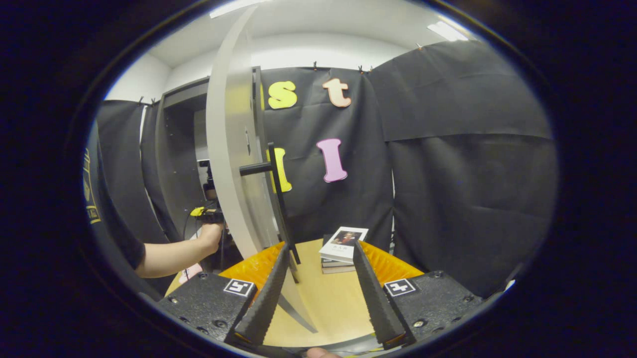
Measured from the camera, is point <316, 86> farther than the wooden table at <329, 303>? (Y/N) Y.
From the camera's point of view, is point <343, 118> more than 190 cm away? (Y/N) N.
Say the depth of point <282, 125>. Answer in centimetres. Maybe 91.3 cm.
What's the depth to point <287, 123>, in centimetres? Depth: 92.3 cm.
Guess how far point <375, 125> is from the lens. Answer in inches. Close to 40.6 in.
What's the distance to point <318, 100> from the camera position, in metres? 0.963 m, roughly.
